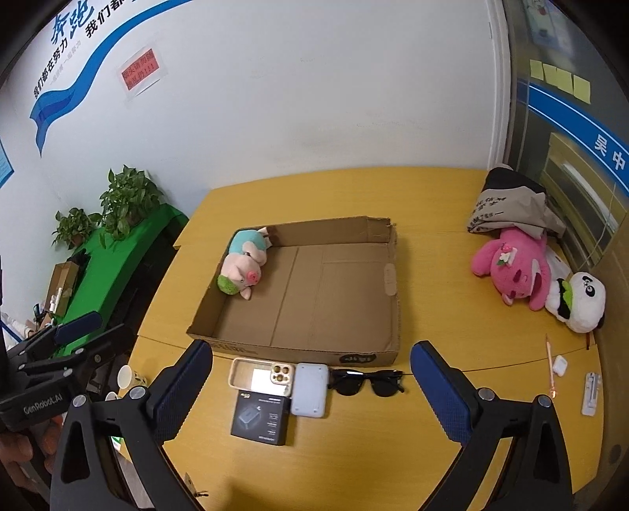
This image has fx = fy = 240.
What's the depth to the spot at (x=481, y=267)?
48.8 cm
Who's closer to the camera, the spot at (x=330, y=175) or the spot at (x=298, y=334)?
The spot at (x=298, y=334)
how far away is the spot at (x=275, y=272) from the camera in this shot
65.3 cm
Which is at less depth: the spot at (x=433, y=342) or the spot at (x=371, y=467)?
The spot at (x=371, y=467)
Estimate the real-world distance between the spot at (x=330, y=175) and the spot at (x=275, y=272).
48.6 cm
How far from the camera would you say the spot at (x=352, y=261) is?
61.6 cm
Please give distance of the spot at (x=371, y=467) from the spot at (x=352, y=261).
47.9 cm
